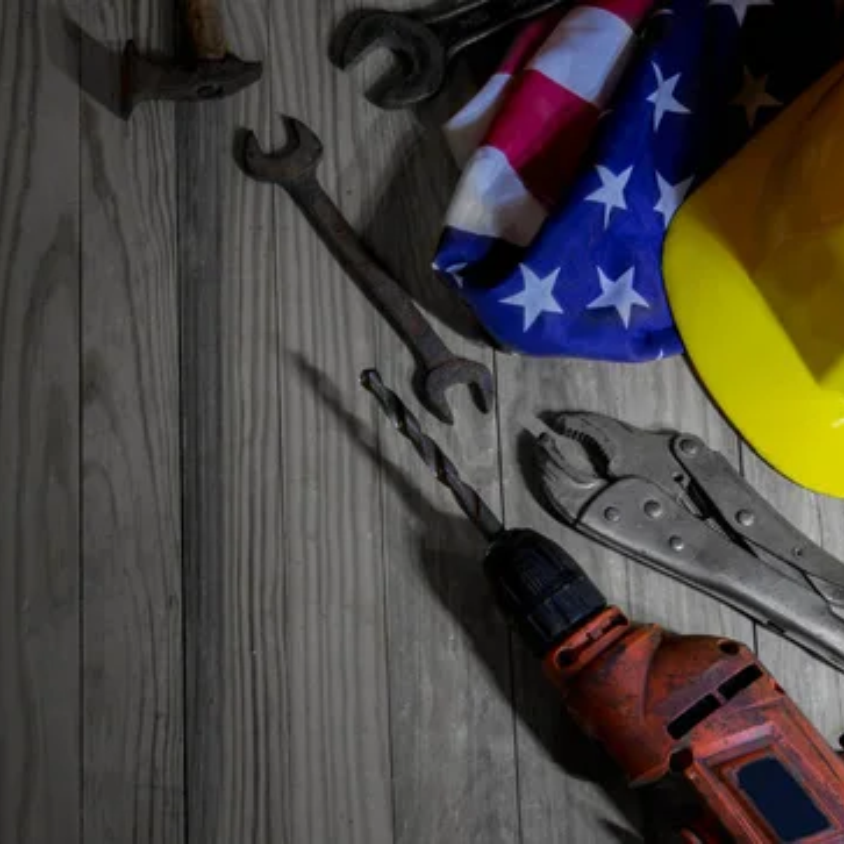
Give me the depth of the twist drill bit. Answer: 33.6 in.
Work out how far the twist drill bit seen at (431, 454) is from pixel (59, 519). Answer: Roughly 6.5 in in a straight line.
Checking: how far is the drill chuck from my camera right now? Answer: I'd say 31.8 in.
distance from camera to the open-end wrench seen at (366, 268)? Answer: Roughly 34.3 in.
What depth does the camera see pixel (59, 519) at? Answer: Maybe 33.9 in.
From the viewpoint of this shot, is pixel (105, 559) under 20 in away? Answer: Nope.
Any idea how far the drill chuck seen at (540, 589) is from the open-end wrench seen at (366, 268)? Answer: I get 6.5 in.
How long would a straight line from pixel (826, 552) to pixel (105, 559) be? Answer: My estimate is 12.4 in.
